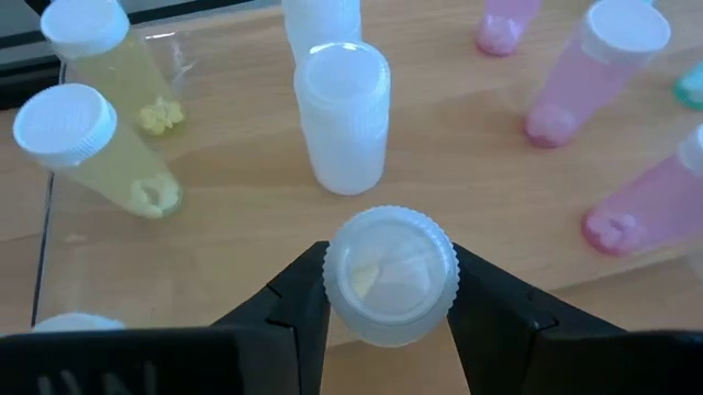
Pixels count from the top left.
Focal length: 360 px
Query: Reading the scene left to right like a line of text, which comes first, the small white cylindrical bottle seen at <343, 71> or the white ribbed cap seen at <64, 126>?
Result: the white ribbed cap
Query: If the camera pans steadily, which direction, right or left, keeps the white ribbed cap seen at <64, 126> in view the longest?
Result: left
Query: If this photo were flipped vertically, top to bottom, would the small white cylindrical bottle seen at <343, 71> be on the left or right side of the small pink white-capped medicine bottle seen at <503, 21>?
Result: left
